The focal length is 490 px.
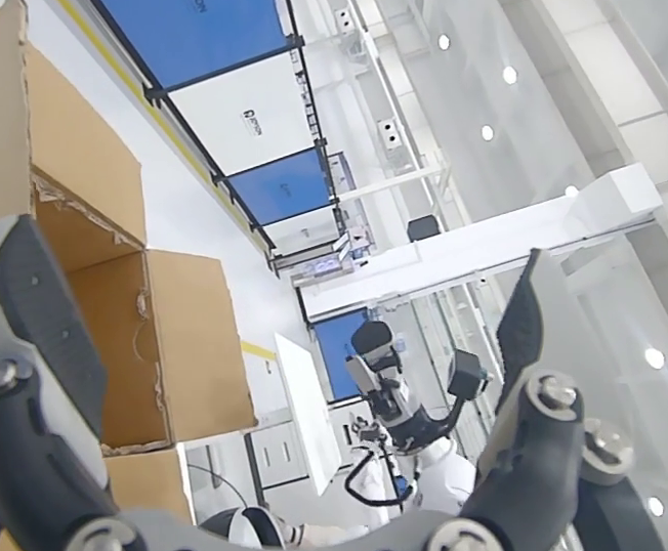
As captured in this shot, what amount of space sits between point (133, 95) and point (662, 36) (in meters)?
4.632

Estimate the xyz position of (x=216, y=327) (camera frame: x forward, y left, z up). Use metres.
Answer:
(0.611, 0.146, -0.065)

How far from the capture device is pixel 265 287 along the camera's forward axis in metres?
5.559

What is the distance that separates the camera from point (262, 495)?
3.061 metres

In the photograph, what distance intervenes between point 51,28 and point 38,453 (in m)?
2.645

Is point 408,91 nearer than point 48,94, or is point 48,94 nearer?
point 48,94

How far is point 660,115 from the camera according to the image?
14.962ft

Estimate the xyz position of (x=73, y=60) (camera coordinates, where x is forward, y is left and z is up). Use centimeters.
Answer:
(222.3, 129.7, 106.9)

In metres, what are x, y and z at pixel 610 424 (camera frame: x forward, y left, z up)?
(0.087, -0.046, -0.025)

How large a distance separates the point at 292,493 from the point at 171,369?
275.4cm

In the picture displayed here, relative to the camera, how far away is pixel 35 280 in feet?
0.308

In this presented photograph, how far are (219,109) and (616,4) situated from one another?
3.990 meters

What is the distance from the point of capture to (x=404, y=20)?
22.627ft

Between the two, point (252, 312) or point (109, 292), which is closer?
point (109, 292)

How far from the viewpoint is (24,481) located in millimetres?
67

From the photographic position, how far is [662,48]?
4463 millimetres

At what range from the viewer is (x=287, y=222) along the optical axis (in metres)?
5.681

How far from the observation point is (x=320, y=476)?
72.77 inches

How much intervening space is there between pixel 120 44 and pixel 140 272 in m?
2.883

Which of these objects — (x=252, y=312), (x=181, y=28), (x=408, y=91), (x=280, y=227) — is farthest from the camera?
(x=408, y=91)

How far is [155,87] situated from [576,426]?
3.636 meters

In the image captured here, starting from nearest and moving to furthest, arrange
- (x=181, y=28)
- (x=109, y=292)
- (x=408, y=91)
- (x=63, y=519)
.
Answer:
(x=63, y=519)
(x=109, y=292)
(x=181, y=28)
(x=408, y=91)

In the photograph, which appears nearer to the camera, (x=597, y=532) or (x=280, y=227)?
(x=597, y=532)
